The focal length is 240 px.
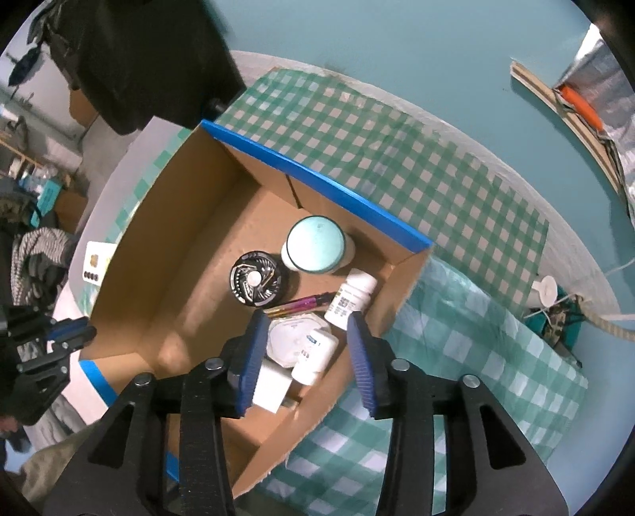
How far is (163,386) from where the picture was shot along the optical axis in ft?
0.227

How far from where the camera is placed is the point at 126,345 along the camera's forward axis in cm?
24.6

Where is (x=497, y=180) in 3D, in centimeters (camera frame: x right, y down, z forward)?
(57.6, -23.2, 55.0)

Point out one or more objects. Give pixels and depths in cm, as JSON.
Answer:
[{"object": "mask packet", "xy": [291, 337], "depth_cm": 23.1}, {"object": "pill bottle", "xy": [313, 355], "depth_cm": 20.0}]

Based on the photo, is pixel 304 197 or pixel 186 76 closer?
pixel 304 197

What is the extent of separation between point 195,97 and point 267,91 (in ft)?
1.187

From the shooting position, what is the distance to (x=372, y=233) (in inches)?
7.47

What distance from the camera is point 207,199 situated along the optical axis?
0.874 feet

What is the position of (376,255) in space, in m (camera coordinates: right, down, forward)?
(0.073, -0.001, 0.250)

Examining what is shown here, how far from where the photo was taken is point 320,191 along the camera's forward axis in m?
0.180

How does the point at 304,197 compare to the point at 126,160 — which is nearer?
the point at 304,197

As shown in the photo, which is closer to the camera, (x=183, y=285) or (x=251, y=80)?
(x=183, y=285)

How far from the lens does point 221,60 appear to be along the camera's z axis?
76.2 cm

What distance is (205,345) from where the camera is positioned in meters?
0.263

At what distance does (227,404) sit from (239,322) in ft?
0.670

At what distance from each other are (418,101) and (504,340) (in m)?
0.661

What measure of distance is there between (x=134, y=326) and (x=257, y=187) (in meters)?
0.240

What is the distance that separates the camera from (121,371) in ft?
0.697
